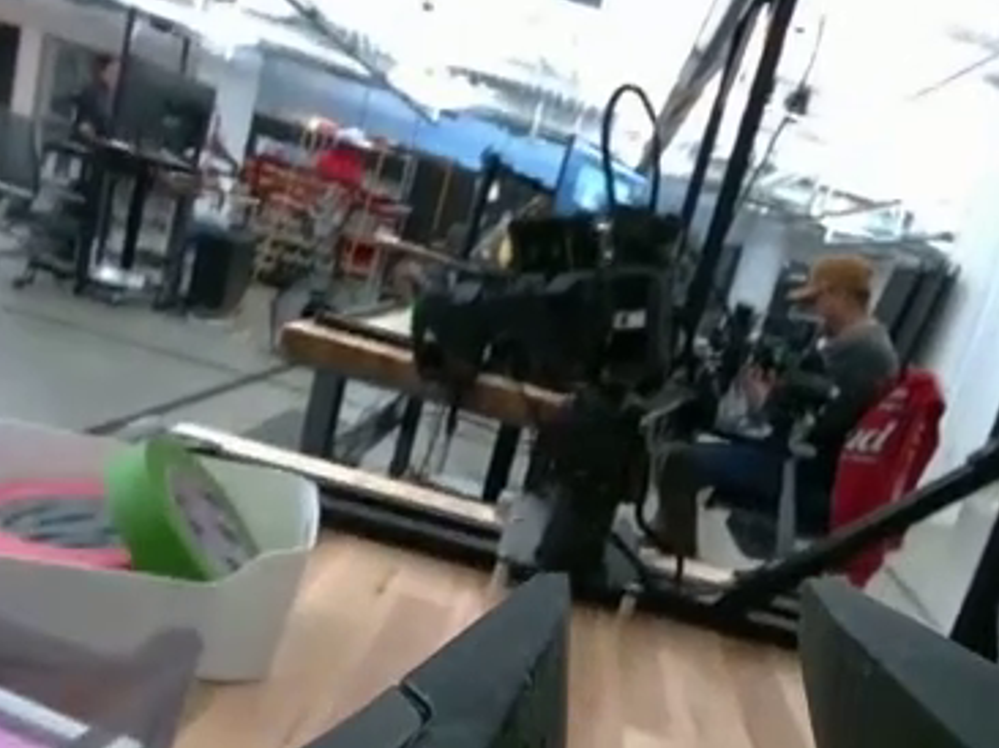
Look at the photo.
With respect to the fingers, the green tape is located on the left.
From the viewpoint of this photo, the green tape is 0.461 m away.
